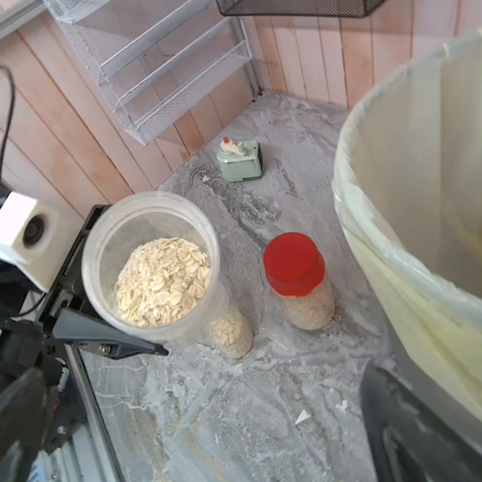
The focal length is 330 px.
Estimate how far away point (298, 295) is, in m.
0.39
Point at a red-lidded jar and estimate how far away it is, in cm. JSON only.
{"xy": [294, 266], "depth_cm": 38.3}
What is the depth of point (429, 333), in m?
0.19
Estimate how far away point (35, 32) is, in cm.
64.1
